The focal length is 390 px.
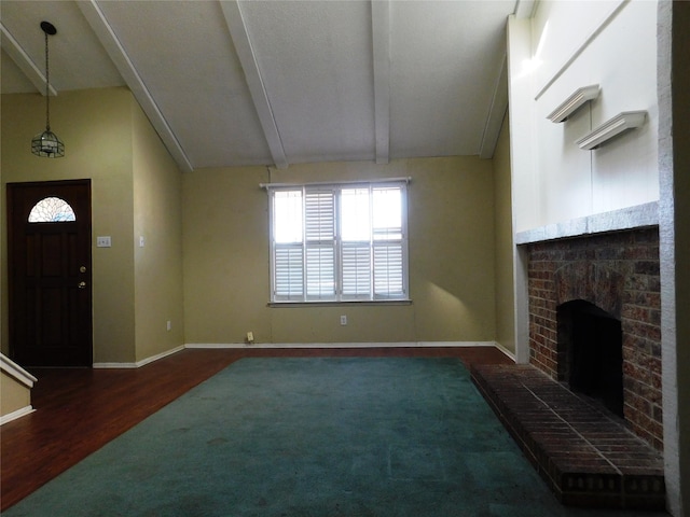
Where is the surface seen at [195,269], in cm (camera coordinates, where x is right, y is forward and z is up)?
(-211, 546, -16)

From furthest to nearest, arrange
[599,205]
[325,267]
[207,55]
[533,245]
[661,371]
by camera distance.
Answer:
[325,267] > [207,55] > [533,245] > [599,205] > [661,371]

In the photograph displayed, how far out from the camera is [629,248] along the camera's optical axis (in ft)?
6.54

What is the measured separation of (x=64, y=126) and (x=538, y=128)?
503 cm

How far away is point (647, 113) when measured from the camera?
1936 mm

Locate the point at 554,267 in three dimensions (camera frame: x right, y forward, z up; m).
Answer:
(1.58, 2.93, -0.07)

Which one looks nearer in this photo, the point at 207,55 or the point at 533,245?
the point at 533,245

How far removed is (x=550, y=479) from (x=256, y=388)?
2.40 metres

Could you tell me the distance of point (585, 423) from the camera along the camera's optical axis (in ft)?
6.96

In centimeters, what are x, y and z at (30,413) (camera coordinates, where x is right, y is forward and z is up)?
(-237, 293, -117)

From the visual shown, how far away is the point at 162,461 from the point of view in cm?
212

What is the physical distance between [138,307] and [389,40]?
3897 mm

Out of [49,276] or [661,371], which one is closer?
[661,371]

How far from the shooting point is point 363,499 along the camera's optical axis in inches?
67.8

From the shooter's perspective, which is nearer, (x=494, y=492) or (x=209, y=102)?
(x=494, y=492)

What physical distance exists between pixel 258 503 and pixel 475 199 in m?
4.45

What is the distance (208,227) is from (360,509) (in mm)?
4565

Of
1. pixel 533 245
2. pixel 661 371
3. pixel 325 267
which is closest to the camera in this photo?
pixel 661 371

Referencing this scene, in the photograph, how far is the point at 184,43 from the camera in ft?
12.6

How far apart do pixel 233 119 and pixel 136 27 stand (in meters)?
1.27

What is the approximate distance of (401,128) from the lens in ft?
15.6

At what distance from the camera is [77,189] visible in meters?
4.45

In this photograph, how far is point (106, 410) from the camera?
2.96 metres
